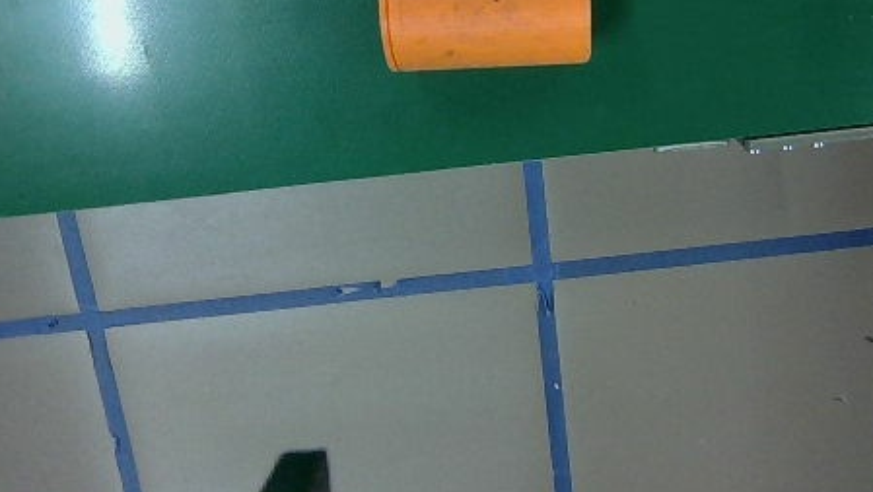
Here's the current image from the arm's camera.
(1) The gripper tips — how far from the printed orange cylinder in centimeters? Number only.
Solution: 21.4
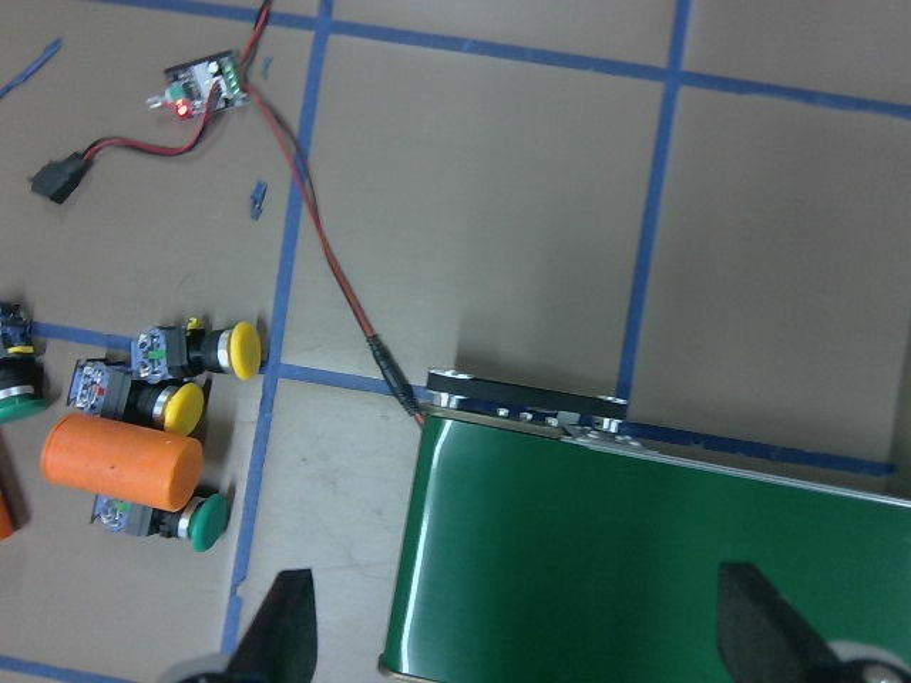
(2) The gripper tips — how far from the printed orange cylinder at (103, 456) in centimeters? Number only.
Solution: 32.5
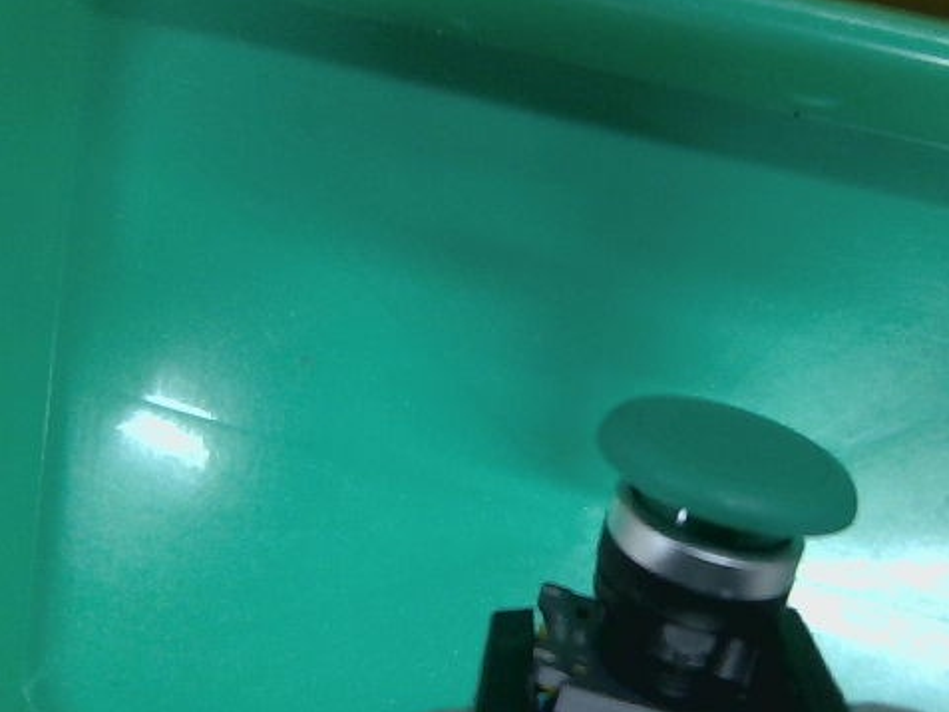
(3) The gripper tips — how far from the green tray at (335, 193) in centimeters? Number only.
Solution: 13.2
